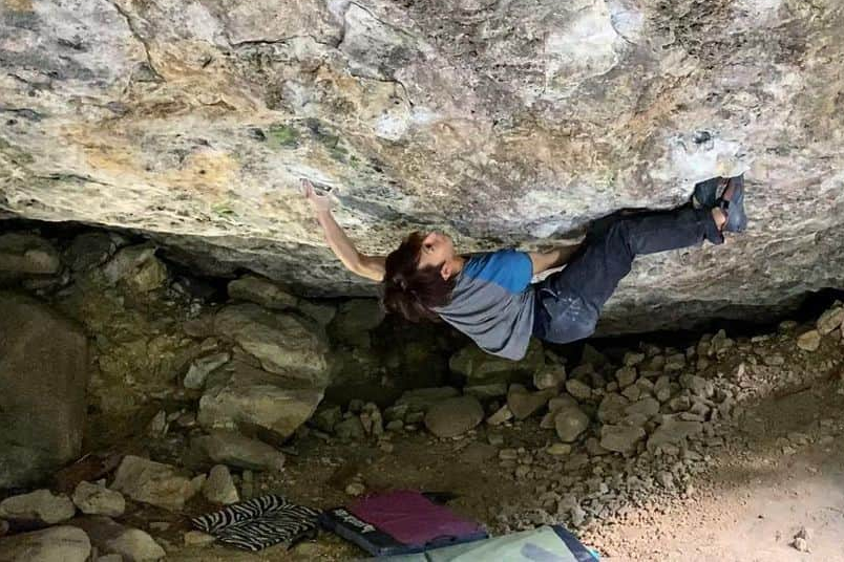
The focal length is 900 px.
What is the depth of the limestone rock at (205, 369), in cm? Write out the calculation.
Opposite edges: (186, 389), (225, 351)
True size ≈ 26.9 cm
Size in pixels = √((225 - 186)² + (389 - 351)²) = 54 px
Depth = focal length · true size / size in pixels = 900 · 26.9 / 54 = 448.3 cm
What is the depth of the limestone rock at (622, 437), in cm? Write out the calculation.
Opposite edges: (600, 433), (644, 436)
True size ≈ 21.3 cm
Size in pixels = √((644 - 600)² + (436 - 433)²) = 44 px
Depth = focal length · true size / size in pixels = 900 · 21.3 / 44 = 435.7 cm
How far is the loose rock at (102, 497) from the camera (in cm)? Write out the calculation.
Opposite edges: (71, 496), (126, 502)
True size ≈ 23.6 cm
Size in pixels = √((126 - 71)² + (502 - 496)²) = 55 px
Depth = focal length · true size / size in pixels = 900 · 23.6 / 55 = 386.2 cm
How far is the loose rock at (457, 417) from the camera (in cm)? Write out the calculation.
Opposite edges: (424, 425), (483, 409)
True size ≈ 32.3 cm
Size in pixels = √((483 - 424)² + (425 - 409)²) = 61 px
Depth = focal length · true size / size in pixels = 900 · 32.3 / 61 = 476.6 cm
